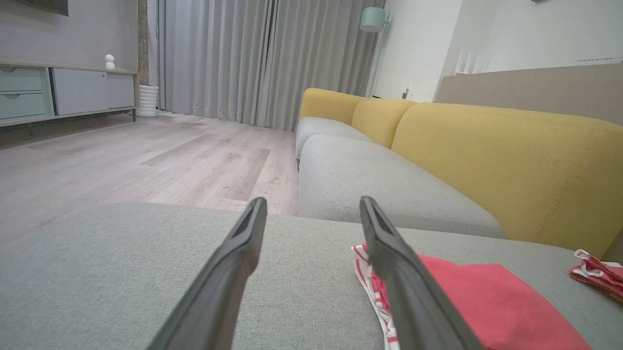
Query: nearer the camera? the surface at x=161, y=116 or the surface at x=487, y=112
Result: surface at x=487, y=112
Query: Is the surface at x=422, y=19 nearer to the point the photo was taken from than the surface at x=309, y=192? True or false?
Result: False
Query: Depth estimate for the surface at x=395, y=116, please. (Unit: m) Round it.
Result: 1.7
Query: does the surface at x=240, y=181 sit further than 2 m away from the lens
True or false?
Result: False
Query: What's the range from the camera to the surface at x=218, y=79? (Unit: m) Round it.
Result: 3.4
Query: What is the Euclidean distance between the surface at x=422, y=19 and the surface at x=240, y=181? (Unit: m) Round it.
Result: 2.2
